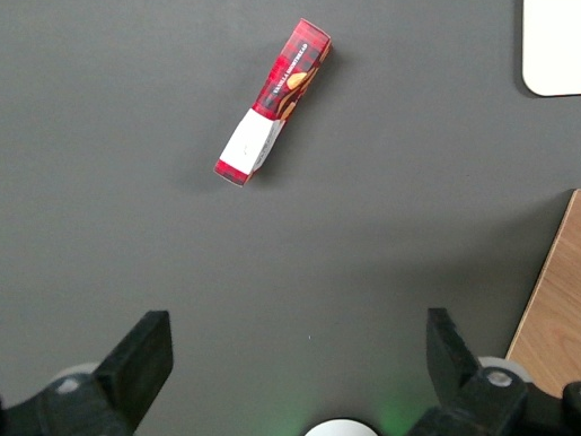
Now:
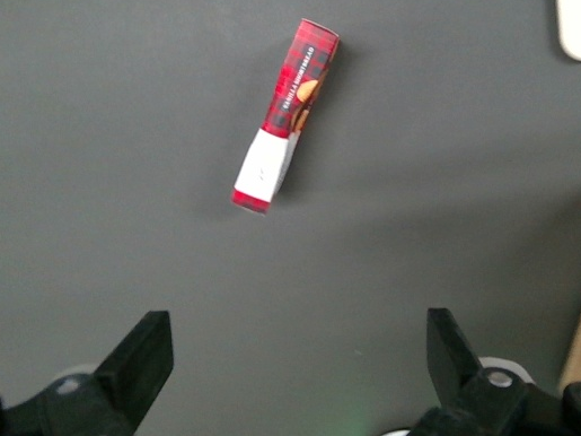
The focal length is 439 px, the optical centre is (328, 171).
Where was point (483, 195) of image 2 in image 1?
[441, 203]
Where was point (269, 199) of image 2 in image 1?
[249, 172]
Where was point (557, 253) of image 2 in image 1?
[501, 266]
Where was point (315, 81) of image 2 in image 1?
[304, 74]
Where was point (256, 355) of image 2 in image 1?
[214, 326]
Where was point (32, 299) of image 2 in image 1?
[8, 244]
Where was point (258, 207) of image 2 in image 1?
[239, 179]
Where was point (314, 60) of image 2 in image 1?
[306, 55]
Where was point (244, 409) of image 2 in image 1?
[193, 379]
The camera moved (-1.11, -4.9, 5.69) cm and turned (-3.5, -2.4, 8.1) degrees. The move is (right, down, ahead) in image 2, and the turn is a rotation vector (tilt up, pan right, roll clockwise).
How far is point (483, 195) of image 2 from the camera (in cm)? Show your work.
Match in image 1: (441, 203)
Lens distortion: small
Without the rotation = (441, 203) rotated by (3.5, 2.4, -8.1) degrees = (462, 159)
Shift in y = 159 - 195 = -36 px
Pixels from centre = 159 - 171 = -12 px
Depth = (focal length * move down - pixels from centre * move ahead) / shift = (439 * (-4.9) - (-12) * 5.69) / (-36) = (-2151.1 - (-68.28)) / (-36) = -2082.82 / (-36) = 57.9 cm
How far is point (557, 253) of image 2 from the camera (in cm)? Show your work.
Match in image 1: (501, 266)
Lens distortion: small
Without the rotation = (501, 266) rotated by (3.5, 2.4, -8.1) degrees = (531, 213)
Shift in y = 213 - 253 = -40 px
Pixels from centre = 213 - 171 = 42 px
Depth = (focal length * move down - pixels from centre * move ahead) / shift = (439 * (-4.9) - 42 * 5.69) / (-40) = (-2151.1 - 238.98) / (-40) = -2390.08 / (-40) = 59.8 cm
